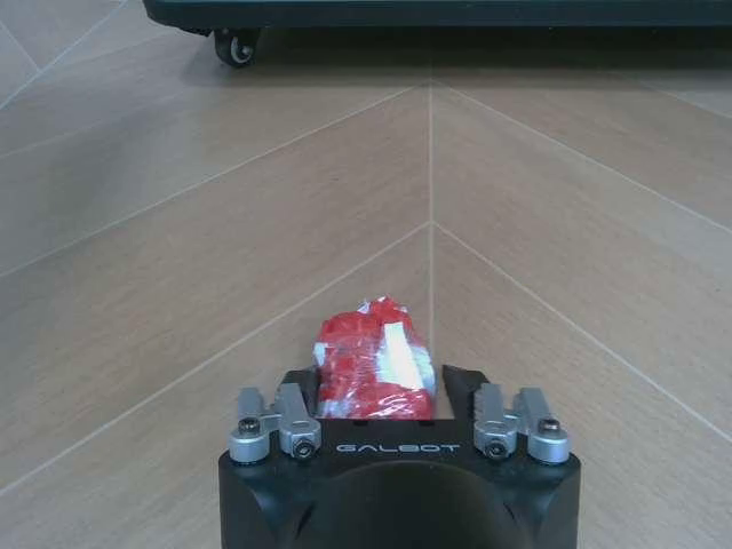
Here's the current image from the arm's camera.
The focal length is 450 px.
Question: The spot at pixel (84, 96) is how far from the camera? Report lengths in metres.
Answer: ~0.420 metres

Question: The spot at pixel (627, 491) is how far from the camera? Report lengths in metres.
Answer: ~0.190 metres

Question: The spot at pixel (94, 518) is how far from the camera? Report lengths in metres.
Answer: ~0.192 metres

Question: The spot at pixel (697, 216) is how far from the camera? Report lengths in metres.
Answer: ~0.288 metres

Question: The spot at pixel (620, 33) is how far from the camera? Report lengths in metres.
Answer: ~0.452 metres

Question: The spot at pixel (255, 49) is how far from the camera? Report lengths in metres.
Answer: ~0.449 metres

